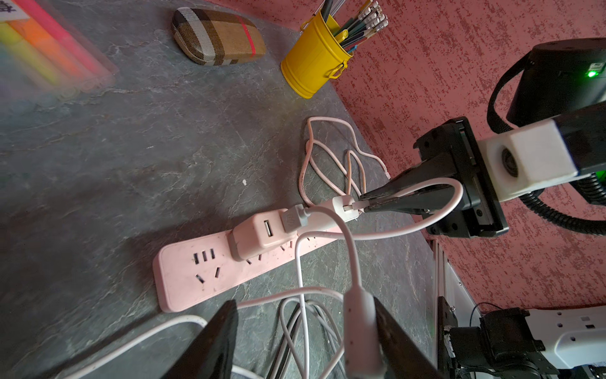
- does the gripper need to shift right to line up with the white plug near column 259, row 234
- Nope
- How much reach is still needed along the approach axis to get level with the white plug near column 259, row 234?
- 0.063 m
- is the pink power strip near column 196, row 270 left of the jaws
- Yep
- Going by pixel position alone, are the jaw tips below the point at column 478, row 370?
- Nope
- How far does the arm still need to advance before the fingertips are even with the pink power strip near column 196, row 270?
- 0.054 m
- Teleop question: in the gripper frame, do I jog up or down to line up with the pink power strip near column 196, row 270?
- Down
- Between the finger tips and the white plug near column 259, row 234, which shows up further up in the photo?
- The white plug near column 259, row 234
